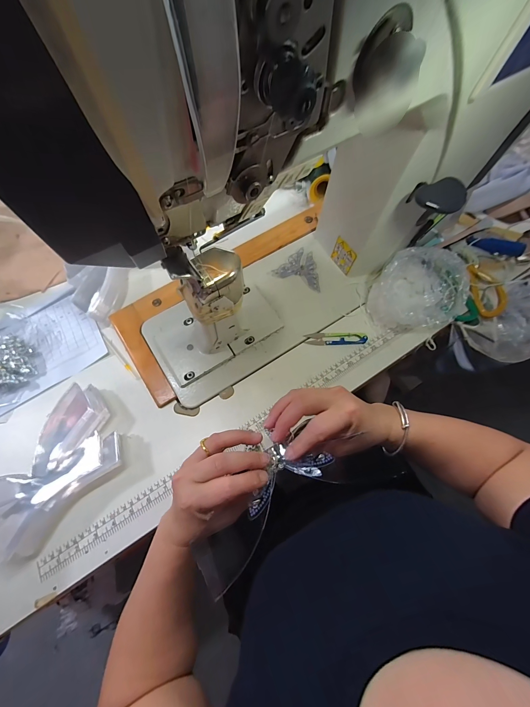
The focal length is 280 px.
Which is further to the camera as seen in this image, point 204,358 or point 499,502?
point 204,358

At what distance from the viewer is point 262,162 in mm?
182

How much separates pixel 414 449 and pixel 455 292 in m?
0.274

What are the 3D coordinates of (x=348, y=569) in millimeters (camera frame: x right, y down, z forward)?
(72, 185, 241)

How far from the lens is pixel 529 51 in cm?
23.3

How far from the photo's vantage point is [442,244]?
1.752 feet

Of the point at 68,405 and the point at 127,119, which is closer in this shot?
the point at 127,119

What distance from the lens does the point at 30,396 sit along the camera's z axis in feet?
1.518

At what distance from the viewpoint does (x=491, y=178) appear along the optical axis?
21.66 inches

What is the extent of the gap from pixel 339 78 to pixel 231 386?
0.374 metres

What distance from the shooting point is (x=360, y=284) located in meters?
0.519

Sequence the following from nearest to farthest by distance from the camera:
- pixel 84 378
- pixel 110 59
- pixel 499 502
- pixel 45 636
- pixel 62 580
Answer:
pixel 110 59, pixel 499 502, pixel 62 580, pixel 84 378, pixel 45 636

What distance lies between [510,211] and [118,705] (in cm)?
92.6

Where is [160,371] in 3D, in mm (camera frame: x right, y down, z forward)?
(-171, 30, 460)

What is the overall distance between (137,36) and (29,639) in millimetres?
1444

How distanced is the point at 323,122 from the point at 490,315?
1.509ft

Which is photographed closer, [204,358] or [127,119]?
[127,119]

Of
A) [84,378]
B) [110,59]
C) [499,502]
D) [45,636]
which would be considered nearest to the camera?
[110,59]

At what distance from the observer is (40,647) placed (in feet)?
2.861

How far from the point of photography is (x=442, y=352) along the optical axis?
1.838ft

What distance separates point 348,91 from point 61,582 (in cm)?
57.8

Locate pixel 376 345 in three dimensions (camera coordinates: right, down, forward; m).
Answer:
(0.190, -0.014, 0.476)

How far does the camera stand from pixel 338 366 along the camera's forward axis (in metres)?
0.462
